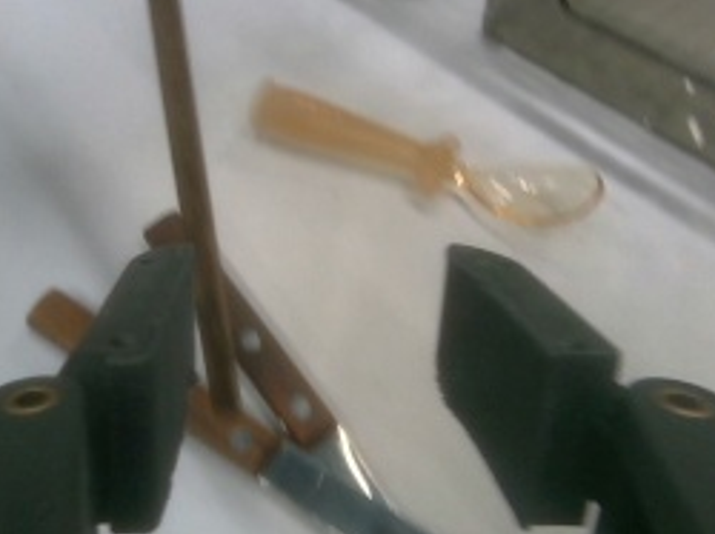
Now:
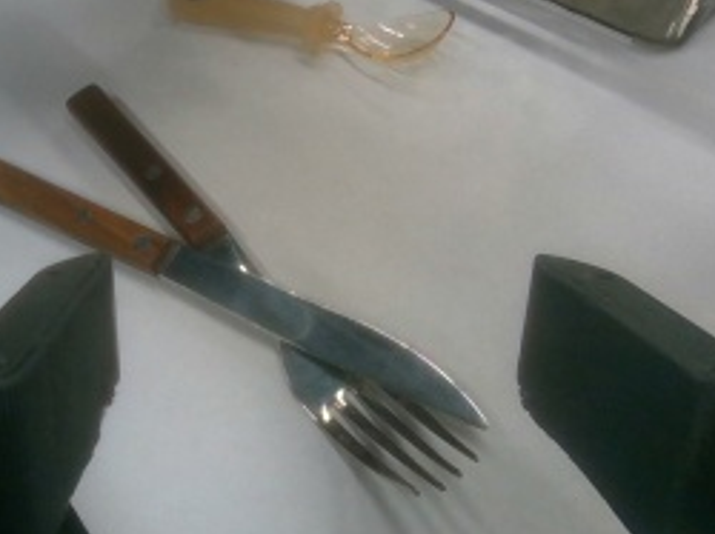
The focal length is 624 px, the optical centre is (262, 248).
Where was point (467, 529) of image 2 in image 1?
out of view
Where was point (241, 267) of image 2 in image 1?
[360, 483]
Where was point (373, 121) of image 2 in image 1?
hidden
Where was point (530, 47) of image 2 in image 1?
[678, 215]
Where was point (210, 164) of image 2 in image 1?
[311, 328]
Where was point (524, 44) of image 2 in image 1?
[671, 211]
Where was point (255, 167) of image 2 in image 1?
[365, 339]
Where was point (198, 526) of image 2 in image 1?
out of view
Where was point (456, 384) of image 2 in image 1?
out of view
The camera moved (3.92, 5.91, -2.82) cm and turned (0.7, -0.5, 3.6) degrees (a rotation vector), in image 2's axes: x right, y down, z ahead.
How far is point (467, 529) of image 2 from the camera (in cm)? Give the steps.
Same point in image 1: out of view, so can't triangulate
Estimated depth ≈ 15.3 cm
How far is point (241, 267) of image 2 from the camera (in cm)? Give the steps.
Same point in image 1: (360, 483)
Lens distortion: small
Corrected for the turn = (360, 483) rotated by (-0.7, 0.5, -3.6) degrees = (381, 485)
Disparity in y = 485 − 267 = 218 px
Pixels from centre = 485 − 248 = 237 px
Depth = (focal length × move down − pixels from centre × move ahead) ÷ disparity = (624 × 5.91 − 237 × (-2.82)) ÷ 218 = (3687.84 − (-668.34)) ÷ 218 = 4356.18 ÷ 218 = 20.0 cm
